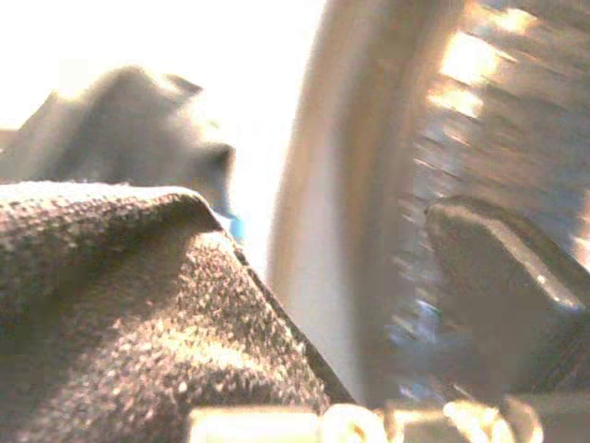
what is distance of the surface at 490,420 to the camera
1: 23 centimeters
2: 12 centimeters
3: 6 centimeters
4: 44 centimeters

3: 6 centimeters

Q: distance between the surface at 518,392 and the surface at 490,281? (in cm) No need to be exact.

2 centimeters

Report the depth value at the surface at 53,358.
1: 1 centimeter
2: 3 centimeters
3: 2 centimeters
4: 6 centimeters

4: 6 centimeters

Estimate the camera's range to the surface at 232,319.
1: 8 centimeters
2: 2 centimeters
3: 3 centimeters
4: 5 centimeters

1: 8 centimeters

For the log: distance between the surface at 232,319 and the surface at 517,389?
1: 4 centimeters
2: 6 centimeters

2: 6 centimeters

